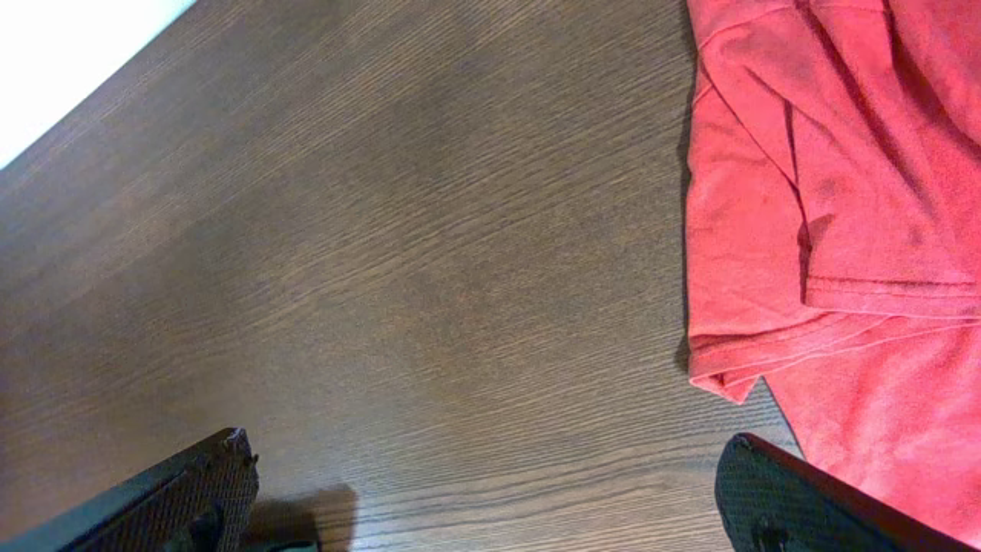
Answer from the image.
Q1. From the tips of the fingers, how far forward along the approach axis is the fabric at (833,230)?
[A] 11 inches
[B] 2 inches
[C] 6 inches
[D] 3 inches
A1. C

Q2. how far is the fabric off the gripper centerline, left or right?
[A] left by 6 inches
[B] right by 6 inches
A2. B

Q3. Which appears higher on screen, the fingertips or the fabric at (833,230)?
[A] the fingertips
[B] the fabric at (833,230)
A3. B

